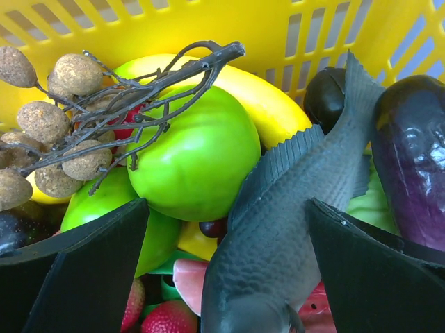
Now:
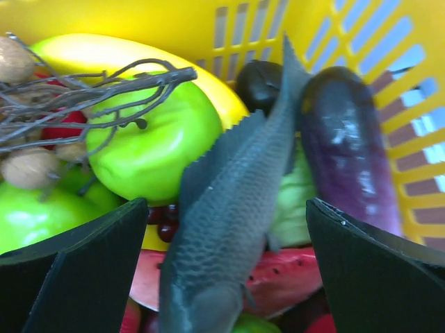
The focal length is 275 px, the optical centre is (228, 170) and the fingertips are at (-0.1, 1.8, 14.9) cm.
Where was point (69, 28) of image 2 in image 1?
[146, 49]
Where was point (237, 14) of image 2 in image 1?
[312, 20]
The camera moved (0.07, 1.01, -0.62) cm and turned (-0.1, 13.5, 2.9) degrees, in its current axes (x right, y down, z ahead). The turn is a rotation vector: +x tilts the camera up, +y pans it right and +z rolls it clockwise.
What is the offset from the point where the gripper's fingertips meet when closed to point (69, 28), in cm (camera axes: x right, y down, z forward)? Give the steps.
In image 1: (146, 49)
Lens distortion: small, but the point shifts too little to triangulate reliably
Depth by eye ≈ 16.7 cm
Right of the camera ≈ -9.8 cm
Down from the camera ≈ -8.8 cm
From the fingertips = (right, down, depth) - fingertips = (-9.8, -8.8, 16.7) - (-0.1, 1.8, 14.9) = (-9.7, -10.6, 1.8) cm
If I closed now, would that point be between the fingertips? no
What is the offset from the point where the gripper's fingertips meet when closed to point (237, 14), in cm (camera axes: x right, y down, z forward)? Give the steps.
In image 1: (312, 20)
Lens distortion: small
Without the rotation = (312, 20) rotated by (0.1, -13.5, -2.9) degrees = (238, 23)
Shift in y = 23 - 14 = 9 px, too small to triangulate
Depth by eye ≈ 19.3 cm
Right of the camera ≈ 0.7 cm
Down from the camera ≈ -11.1 cm
From the fingertips = (right, down, depth) - fingertips = (0.7, -11.1, 19.3) - (-0.1, 1.8, 14.9) = (0.8, -12.9, 4.4) cm
If I closed now, would that point be between the fingertips? no
